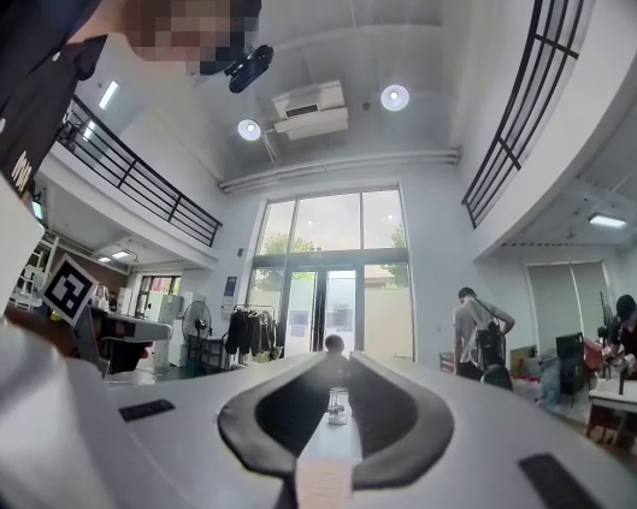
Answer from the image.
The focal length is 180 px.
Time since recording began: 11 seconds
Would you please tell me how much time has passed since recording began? 11 seconds have passed since recording began.
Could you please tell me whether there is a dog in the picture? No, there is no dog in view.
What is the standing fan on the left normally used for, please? Moving air to cool people
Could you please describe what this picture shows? It is a wide-angle view of a bright, high-ceilinged indoor space with tall windows, upper-level railings, a few people and assorted equipment, with a black and grey gripper in the foreground.
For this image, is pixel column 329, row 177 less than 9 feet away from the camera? No
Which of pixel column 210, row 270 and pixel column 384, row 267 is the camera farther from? Pixel column 210, row 270
